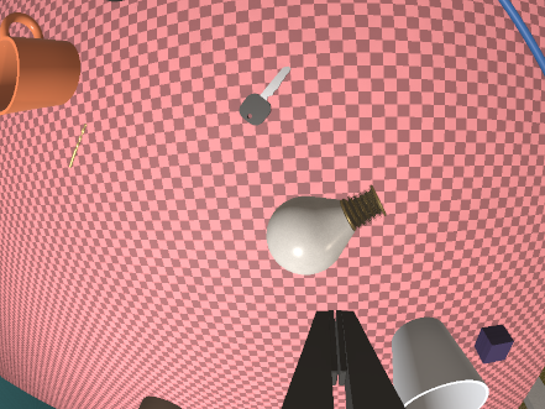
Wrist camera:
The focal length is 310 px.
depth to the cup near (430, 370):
20.0 centimeters
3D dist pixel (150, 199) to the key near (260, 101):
13.5 centimeters
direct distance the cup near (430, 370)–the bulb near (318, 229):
15.4 centimeters
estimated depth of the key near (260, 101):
22.1 centimeters
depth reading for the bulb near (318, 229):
19.7 centimeters
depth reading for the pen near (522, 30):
15.8 centimeters
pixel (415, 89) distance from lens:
20.2 centimeters
